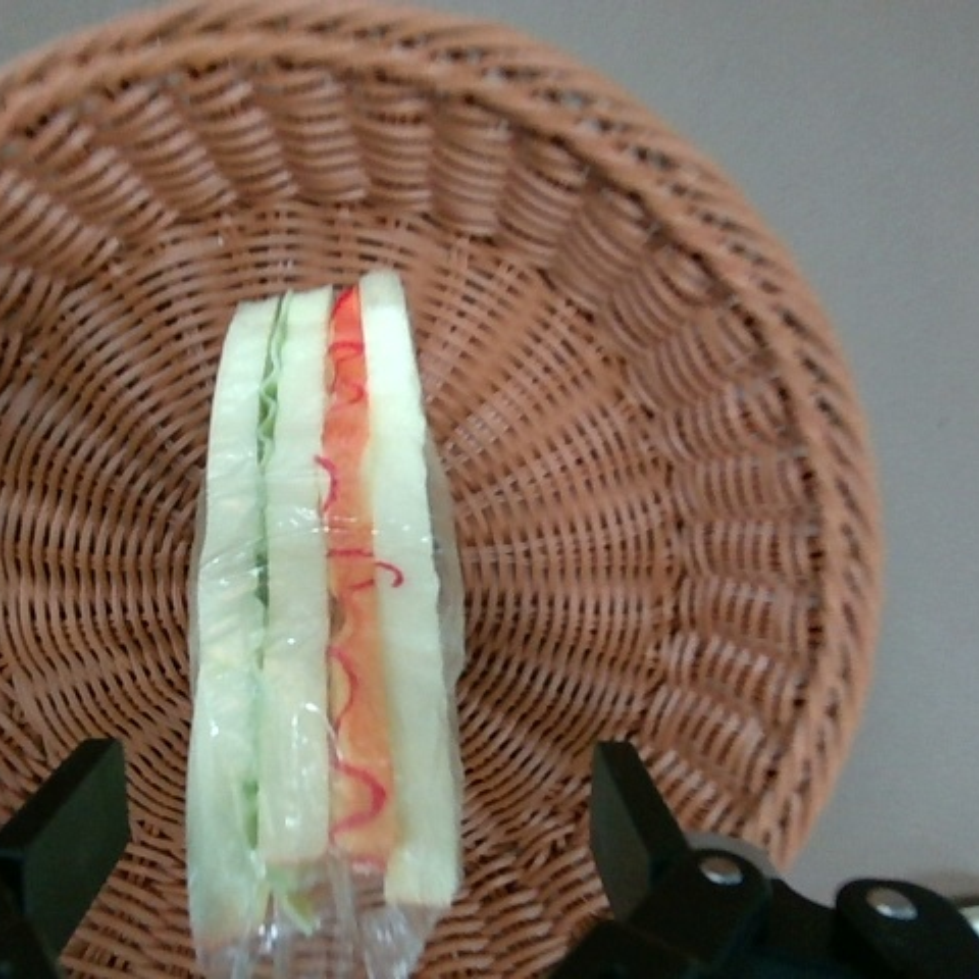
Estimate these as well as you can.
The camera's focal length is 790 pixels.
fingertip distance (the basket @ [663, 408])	13 centimetres
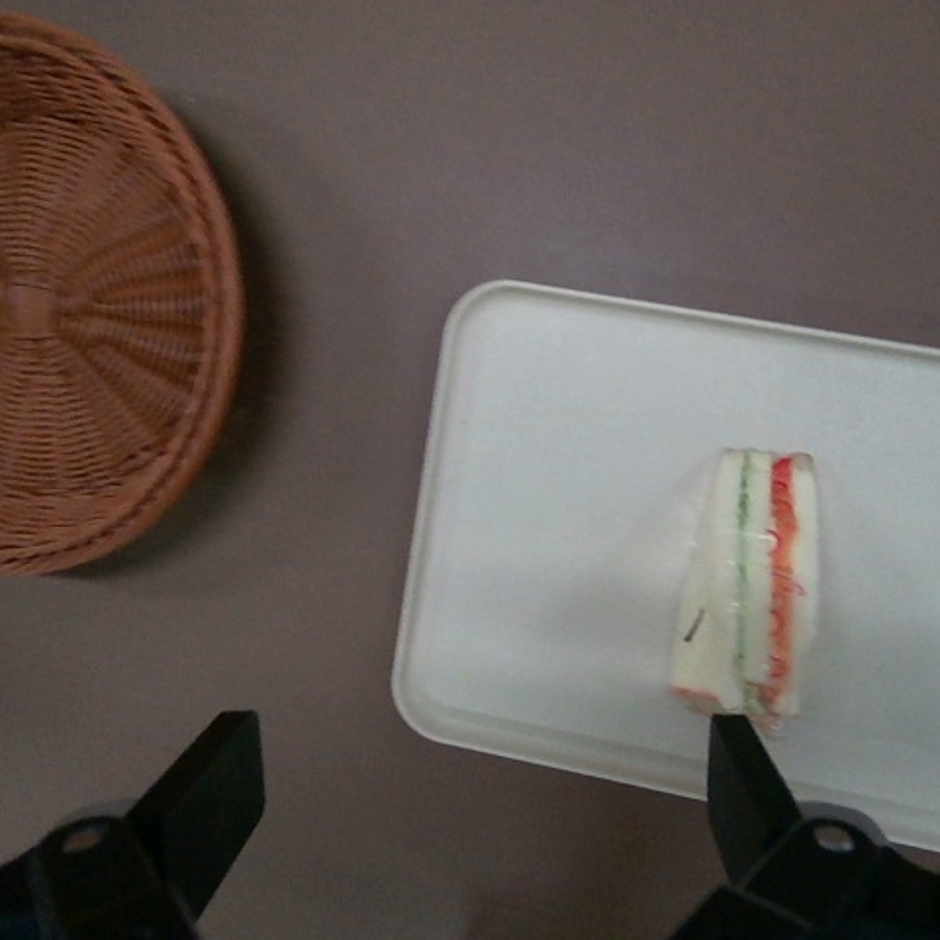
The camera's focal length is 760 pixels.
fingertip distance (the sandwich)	27 centimetres
